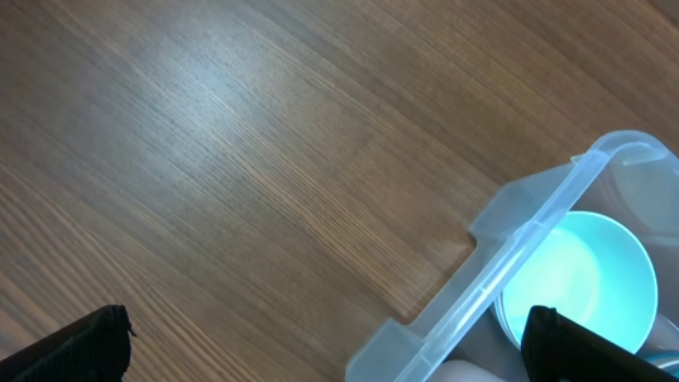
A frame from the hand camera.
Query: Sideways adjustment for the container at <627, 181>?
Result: Looks like 7.9 in right.
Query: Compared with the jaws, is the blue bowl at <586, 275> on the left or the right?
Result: Right for the blue bowl at <586, 275>.
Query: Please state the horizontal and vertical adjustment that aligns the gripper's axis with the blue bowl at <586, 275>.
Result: You'd move 8.5 in right and 5.9 in down.
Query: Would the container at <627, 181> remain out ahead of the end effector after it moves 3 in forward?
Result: Yep
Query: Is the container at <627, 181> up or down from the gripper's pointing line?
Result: Move the gripper down.
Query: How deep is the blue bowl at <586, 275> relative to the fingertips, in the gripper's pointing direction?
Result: About 8.0 in along the axis.
